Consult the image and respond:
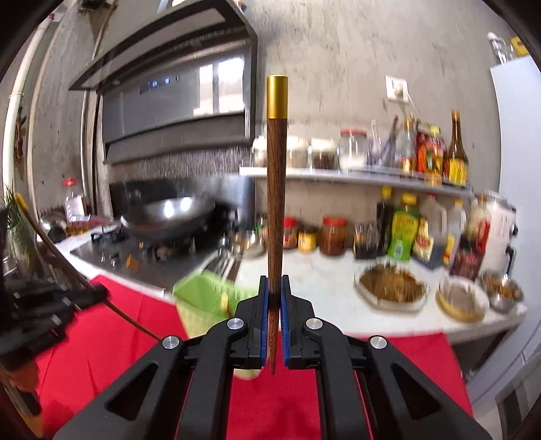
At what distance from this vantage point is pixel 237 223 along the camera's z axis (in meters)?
0.831

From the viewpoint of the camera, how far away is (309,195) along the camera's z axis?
73.2 centimetres

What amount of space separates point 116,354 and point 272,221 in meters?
0.436

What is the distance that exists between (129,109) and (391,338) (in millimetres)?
1283

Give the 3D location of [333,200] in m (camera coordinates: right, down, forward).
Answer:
(0.216, -0.108, 0.718)

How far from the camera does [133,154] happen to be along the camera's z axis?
80.2 centimetres

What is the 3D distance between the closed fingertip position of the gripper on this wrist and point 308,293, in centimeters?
41.6

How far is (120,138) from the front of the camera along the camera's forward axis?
77.5 centimetres

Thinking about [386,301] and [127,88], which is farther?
[127,88]

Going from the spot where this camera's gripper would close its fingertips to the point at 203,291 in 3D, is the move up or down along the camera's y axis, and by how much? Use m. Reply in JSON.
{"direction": "down", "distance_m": 0.071}

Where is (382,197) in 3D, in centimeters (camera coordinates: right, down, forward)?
(38.5, -12.0, 65.7)

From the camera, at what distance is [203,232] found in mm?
856

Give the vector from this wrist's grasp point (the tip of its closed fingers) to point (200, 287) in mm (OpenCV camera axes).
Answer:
(-128, 62, 210)

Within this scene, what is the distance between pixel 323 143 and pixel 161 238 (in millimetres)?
562

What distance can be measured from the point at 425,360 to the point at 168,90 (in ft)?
3.817

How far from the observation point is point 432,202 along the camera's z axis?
0.568m

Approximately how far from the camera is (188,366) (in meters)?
0.063

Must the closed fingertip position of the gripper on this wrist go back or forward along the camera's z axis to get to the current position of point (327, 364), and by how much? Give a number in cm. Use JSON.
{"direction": "back", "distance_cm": 7.3}

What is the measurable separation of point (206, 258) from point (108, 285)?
0.353m

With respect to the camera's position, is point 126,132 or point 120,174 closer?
point 126,132

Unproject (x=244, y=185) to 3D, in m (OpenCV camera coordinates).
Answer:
(-0.107, -0.173, 0.770)

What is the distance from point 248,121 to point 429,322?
0.801 m

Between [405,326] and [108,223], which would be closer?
[405,326]

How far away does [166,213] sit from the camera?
2.557ft

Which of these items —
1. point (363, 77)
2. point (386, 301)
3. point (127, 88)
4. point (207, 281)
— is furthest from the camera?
point (127, 88)

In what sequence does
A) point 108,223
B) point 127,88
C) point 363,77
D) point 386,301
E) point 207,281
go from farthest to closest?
point 127,88 > point 363,77 > point 108,223 > point 386,301 > point 207,281

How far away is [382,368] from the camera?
0.050 m
